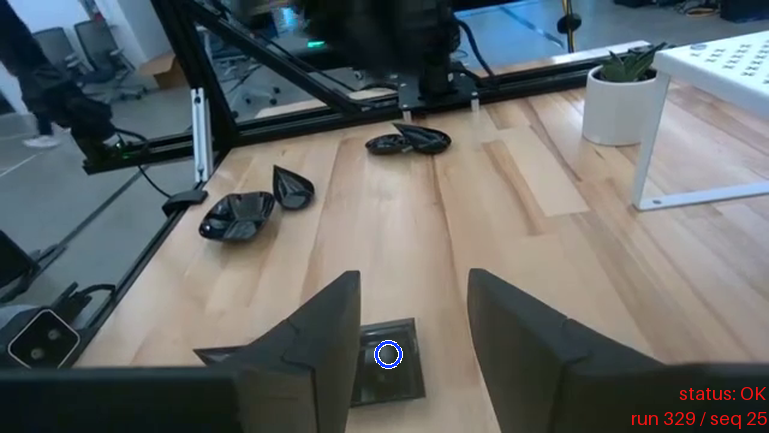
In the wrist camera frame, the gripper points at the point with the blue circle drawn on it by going down.
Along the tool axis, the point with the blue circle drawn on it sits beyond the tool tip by 13.0 centimeters.
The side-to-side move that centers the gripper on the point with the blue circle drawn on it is 0.6 centimeters to the left.
